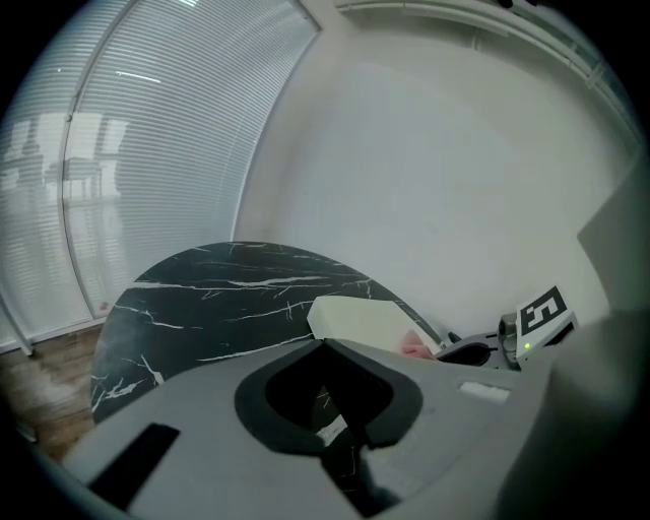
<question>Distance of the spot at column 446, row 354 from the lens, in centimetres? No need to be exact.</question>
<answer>16 centimetres</answer>
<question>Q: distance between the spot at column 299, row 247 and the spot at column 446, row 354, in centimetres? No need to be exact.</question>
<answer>109 centimetres</answer>
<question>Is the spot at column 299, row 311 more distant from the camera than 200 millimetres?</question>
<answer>yes</answer>
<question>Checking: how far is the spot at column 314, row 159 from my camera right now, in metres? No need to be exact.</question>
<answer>0.99 metres</answer>
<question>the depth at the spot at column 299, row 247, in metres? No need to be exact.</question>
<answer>1.16 metres</answer>
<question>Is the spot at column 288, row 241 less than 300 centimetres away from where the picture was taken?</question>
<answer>yes</answer>
